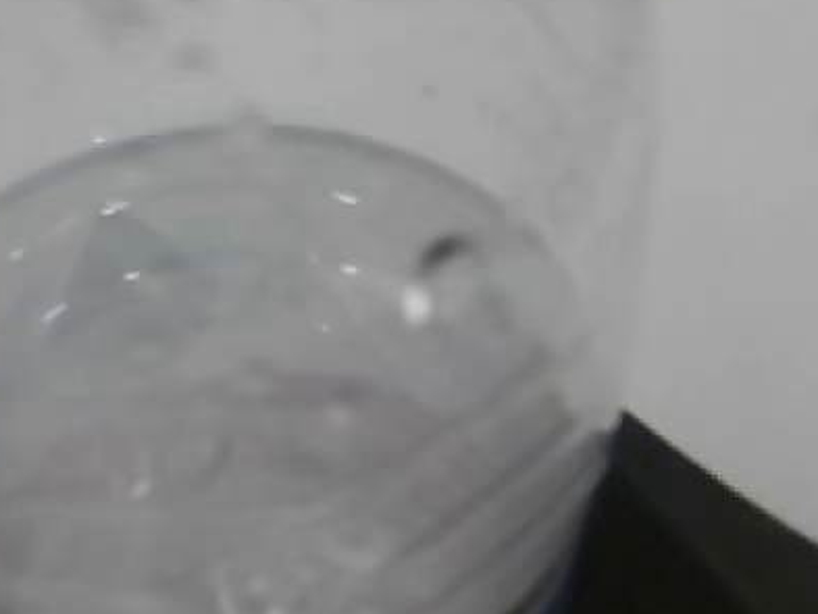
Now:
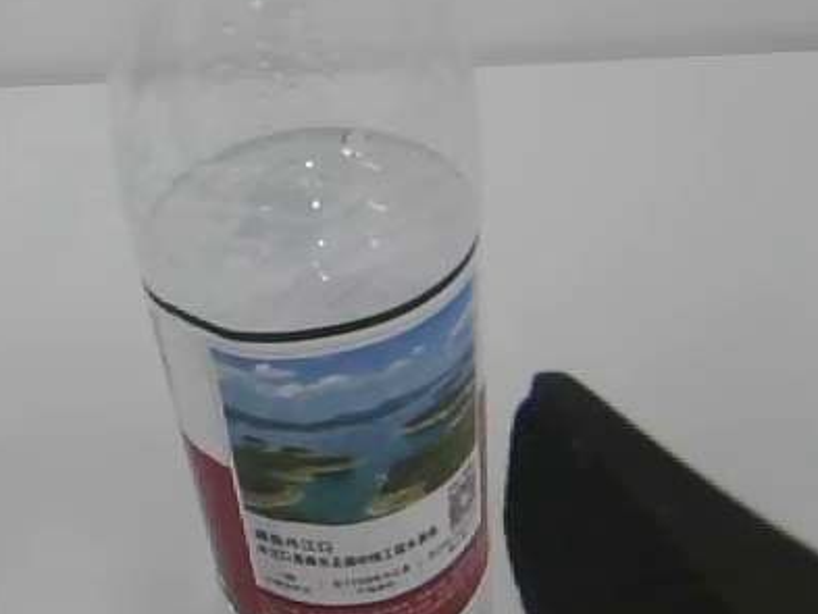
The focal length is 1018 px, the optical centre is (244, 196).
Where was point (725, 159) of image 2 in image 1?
[756, 113]
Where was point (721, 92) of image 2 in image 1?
[743, 22]
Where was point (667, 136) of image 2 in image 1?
[679, 79]
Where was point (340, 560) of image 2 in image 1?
out of view
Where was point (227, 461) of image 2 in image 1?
out of view
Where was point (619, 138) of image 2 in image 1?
[618, 81]
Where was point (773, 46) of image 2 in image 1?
out of view
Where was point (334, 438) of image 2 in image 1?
out of view
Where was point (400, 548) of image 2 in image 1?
out of view
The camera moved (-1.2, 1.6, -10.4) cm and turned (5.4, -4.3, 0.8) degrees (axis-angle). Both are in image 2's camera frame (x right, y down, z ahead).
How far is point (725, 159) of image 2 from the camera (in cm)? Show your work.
Same point in image 1: (756, 113)
Lens distortion: small
Corrected for the turn = (756, 113) rotated by (-5.4, 4.3, -0.8) degrees = (853, 200)
Disparity in x = 853 − 725 = 128 px
Pixels from centre = 853 − 244 = 609 px
Depth = (focal length × move right − pixels from centre × move ahead) / disparity = (1018 × (-1.2) − 609 × (-10.4)) / 128 = (-1221.6 − (-6333.6)) / 128 = 5112 / 128 = 39.9 cm
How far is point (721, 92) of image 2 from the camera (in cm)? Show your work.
Same point in image 1: (743, 22)
Lens distortion: small
Corrected for the turn = (743, 22) rotated by (-5.4, 4.3, -0.8) degrees = (833, 107)
Disparity in x = 833 − 721 = 112 px
Pixels from centre = 833 − 244 = 589 px
Depth = (focal length × move right − pixels from centre × move ahead) / disparity = (1018 × (-1.2) − 589 × (-10.4)) / 112 = (-1221.6 − (-6125.6)) / 112 = 4904 / 112 = 43.8 cm
